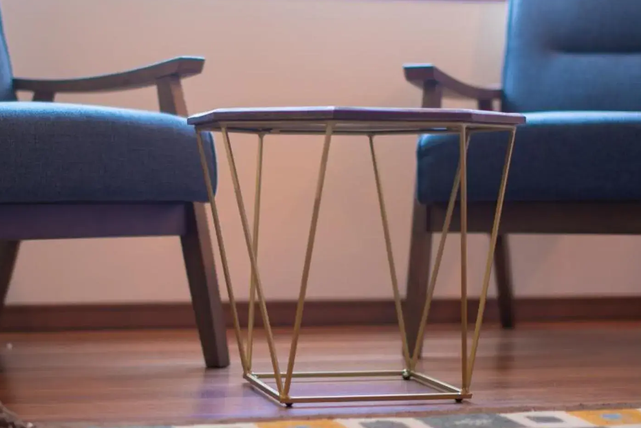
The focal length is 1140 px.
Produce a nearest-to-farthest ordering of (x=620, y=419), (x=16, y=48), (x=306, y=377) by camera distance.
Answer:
(x=620, y=419)
(x=306, y=377)
(x=16, y=48)

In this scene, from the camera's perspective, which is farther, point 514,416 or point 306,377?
point 306,377

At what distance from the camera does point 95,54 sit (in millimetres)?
2846

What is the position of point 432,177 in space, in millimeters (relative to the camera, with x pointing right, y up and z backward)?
(220, 72, -2271)

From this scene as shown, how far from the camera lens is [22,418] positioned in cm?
149

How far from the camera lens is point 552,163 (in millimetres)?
2202

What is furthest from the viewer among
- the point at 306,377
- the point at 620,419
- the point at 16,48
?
the point at 16,48

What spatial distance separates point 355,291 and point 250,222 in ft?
1.11

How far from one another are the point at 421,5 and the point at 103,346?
127 cm

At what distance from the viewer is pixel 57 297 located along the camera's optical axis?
9.27 feet

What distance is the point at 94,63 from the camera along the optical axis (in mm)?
2845

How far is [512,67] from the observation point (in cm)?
277

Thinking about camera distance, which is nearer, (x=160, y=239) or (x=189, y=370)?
(x=189, y=370)

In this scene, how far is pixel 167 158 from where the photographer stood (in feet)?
6.45

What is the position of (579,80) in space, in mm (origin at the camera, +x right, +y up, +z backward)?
(599, 310, -2712)

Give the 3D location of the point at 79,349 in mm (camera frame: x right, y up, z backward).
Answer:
(-509, -286, -2392)

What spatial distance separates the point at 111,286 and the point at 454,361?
102 centimetres

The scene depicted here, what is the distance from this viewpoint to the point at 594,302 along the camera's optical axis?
10.5ft

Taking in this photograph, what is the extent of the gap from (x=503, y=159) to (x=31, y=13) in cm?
129

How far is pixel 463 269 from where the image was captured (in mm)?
1725

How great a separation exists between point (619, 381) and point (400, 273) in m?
1.13

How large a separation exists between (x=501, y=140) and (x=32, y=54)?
4.11 ft

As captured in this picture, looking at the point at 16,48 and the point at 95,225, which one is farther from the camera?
the point at 16,48
